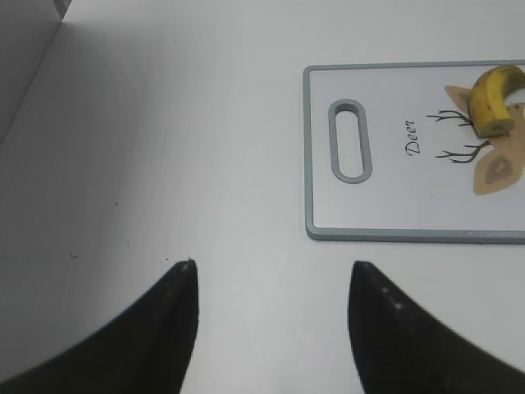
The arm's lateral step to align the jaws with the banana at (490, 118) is 0.217 metres to the right.
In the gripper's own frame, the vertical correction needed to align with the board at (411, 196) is 0.075 metres down.
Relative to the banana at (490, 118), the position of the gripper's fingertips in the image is lower.
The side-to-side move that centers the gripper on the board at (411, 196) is 0.138 metres to the right.
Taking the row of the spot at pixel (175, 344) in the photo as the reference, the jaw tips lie above it.
